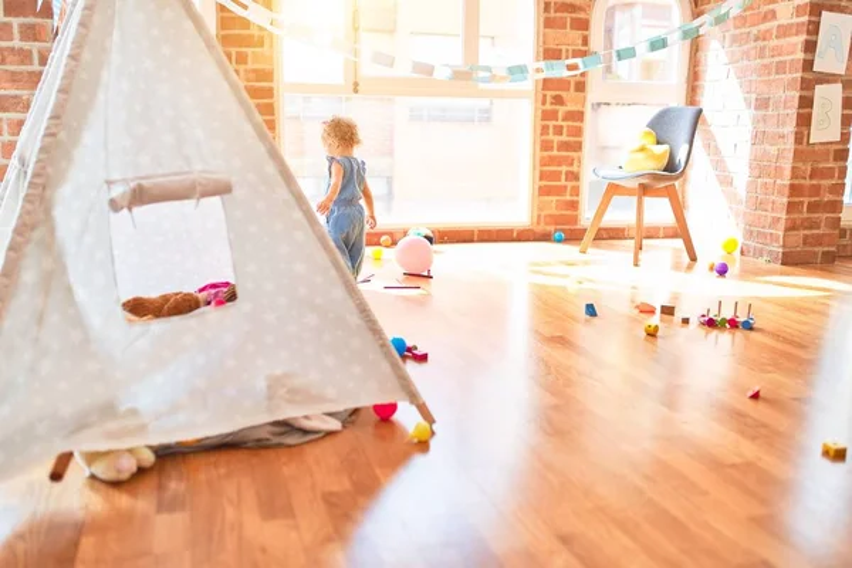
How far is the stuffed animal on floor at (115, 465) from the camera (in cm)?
169.1
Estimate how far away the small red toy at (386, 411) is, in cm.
203.3
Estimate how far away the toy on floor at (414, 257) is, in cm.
397.2
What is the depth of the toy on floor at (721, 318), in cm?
306.2
